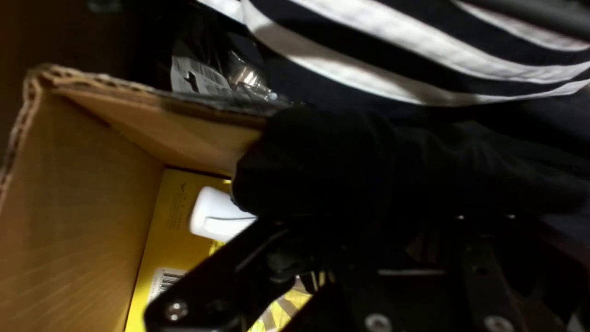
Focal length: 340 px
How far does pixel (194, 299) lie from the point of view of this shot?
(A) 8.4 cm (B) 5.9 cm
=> A
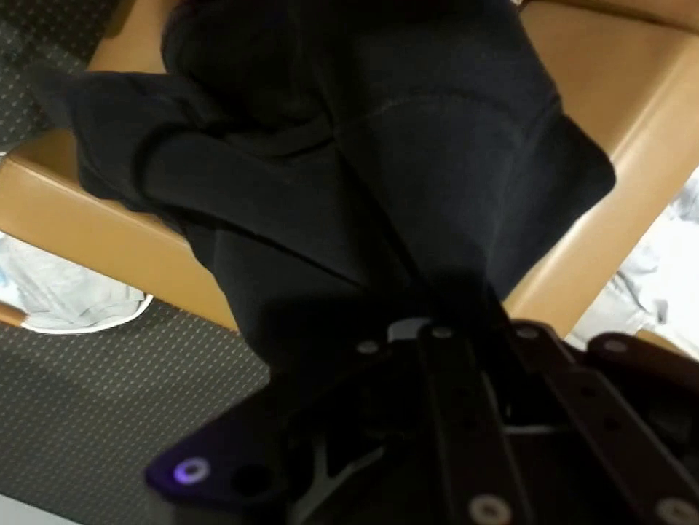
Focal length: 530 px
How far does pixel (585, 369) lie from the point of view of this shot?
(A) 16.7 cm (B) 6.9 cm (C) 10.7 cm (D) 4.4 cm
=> C
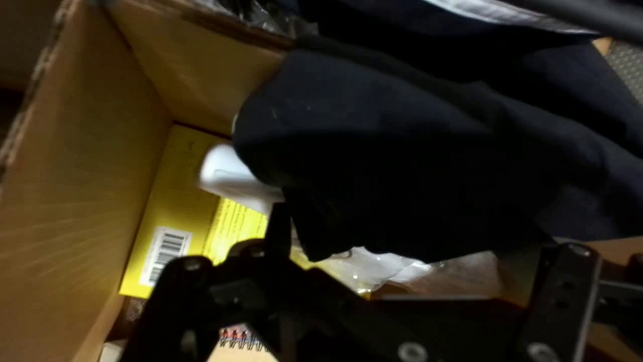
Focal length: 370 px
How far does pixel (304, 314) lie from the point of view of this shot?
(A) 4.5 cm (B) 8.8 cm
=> B
